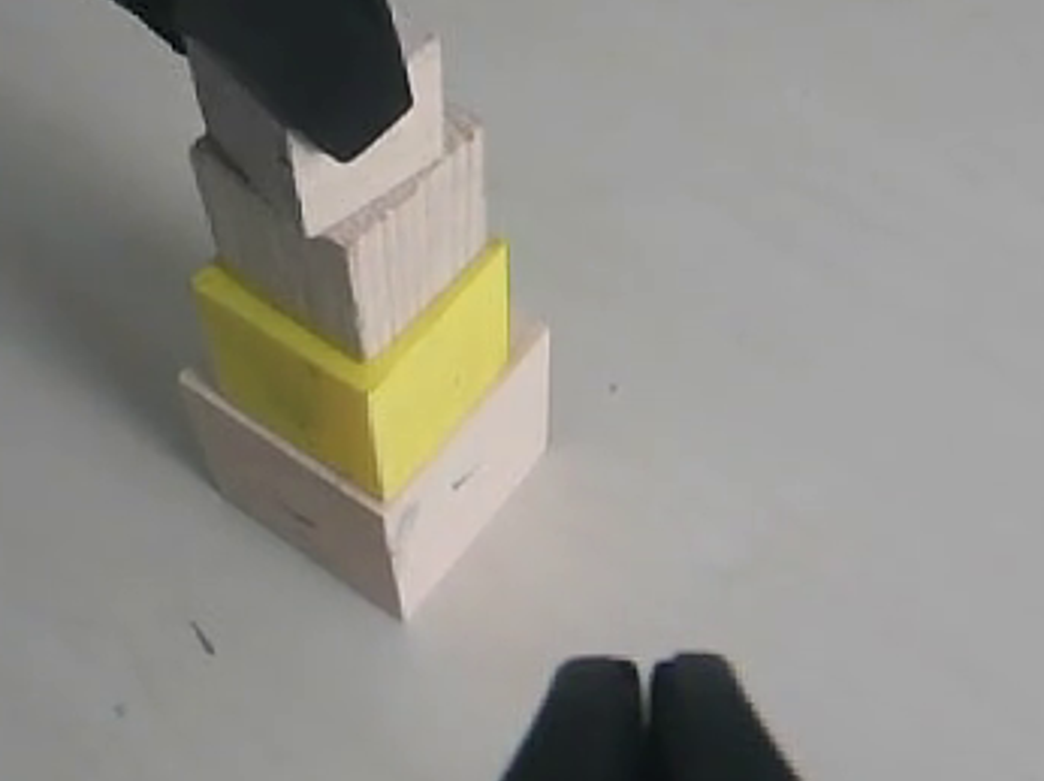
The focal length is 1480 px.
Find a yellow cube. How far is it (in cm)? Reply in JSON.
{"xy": [378, 414], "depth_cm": 38.4}
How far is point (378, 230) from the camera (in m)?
0.341
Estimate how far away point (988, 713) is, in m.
0.485
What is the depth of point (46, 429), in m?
0.522
